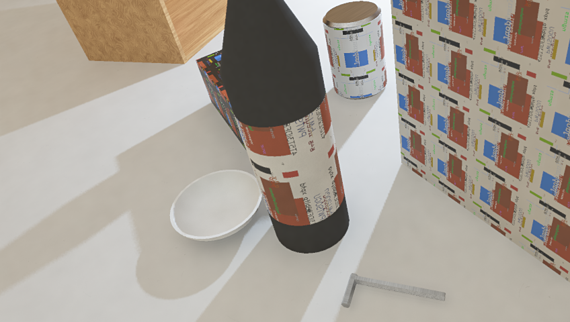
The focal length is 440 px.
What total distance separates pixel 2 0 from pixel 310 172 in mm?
1703

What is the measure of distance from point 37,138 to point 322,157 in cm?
56.1

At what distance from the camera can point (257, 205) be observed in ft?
1.477

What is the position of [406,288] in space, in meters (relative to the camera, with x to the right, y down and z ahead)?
(0.100, 0.105, 0.362)

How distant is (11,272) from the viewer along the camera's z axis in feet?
1.602

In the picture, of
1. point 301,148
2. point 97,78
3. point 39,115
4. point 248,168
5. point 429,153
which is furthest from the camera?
point 97,78

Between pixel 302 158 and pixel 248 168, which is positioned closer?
pixel 302 158

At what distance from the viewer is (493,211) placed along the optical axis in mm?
385

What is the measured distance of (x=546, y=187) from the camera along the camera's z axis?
1.043ft

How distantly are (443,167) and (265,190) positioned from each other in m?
0.172

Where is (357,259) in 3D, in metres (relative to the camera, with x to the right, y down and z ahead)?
(0.066, 0.090, 0.402)

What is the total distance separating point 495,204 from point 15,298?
0.477 meters

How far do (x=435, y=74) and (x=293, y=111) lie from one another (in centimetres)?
13.2

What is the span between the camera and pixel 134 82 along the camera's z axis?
2.630ft

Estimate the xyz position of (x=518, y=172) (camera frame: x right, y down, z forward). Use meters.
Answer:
(0.177, 0.009, 0.335)

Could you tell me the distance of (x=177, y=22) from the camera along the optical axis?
0.969 metres

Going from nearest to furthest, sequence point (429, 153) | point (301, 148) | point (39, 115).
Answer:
point (301, 148), point (429, 153), point (39, 115)

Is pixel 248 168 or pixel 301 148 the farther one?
pixel 248 168

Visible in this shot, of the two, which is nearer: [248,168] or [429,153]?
[429,153]

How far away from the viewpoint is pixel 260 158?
354 mm

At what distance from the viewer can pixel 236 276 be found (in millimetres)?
417

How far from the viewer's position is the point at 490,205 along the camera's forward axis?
0.384 m

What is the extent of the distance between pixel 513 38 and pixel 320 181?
173 mm
